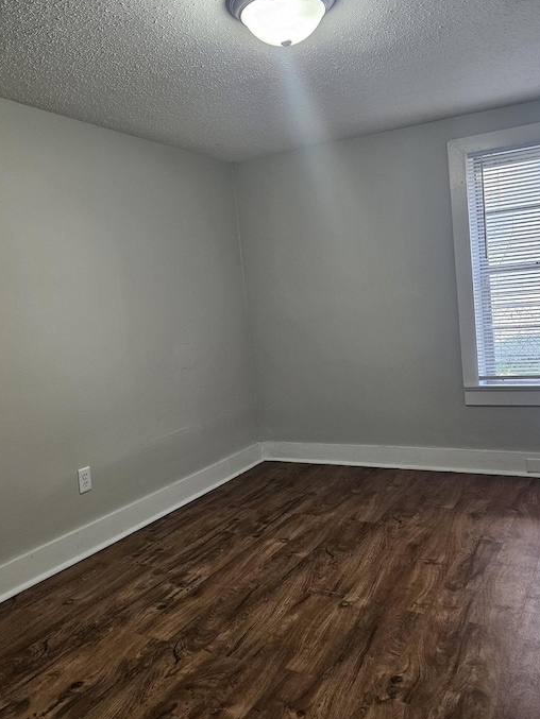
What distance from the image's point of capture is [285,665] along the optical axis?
6.95ft

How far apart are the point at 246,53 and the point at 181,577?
247 cm

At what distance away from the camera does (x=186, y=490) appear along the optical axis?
4021mm

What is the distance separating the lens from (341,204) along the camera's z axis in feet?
14.1

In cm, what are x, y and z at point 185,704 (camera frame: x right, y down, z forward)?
(-27, 112, 196)

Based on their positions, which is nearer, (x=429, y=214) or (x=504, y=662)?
(x=504, y=662)

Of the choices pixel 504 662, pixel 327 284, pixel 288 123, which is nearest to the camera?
pixel 504 662

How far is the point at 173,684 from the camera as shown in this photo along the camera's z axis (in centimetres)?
208

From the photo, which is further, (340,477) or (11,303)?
(340,477)

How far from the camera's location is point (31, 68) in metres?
2.58

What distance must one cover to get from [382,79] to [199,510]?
9.12 feet

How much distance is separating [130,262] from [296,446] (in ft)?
6.54

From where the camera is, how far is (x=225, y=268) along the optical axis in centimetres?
454

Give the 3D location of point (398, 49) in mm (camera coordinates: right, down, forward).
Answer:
(597, -1447, 2671)

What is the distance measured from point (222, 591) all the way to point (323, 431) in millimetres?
2047

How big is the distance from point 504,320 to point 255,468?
215 centimetres

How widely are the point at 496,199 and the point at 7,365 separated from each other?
310 centimetres

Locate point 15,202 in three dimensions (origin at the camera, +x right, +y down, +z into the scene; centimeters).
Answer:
(-128, -80, 297)

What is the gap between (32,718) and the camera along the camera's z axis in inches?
77.9

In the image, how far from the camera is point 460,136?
12.6ft

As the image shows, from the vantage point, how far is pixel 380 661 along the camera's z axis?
209 centimetres

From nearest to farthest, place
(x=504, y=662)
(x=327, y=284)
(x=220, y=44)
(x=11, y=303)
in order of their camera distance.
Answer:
(x=504, y=662) → (x=220, y=44) → (x=11, y=303) → (x=327, y=284)

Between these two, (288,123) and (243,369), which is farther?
(243,369)
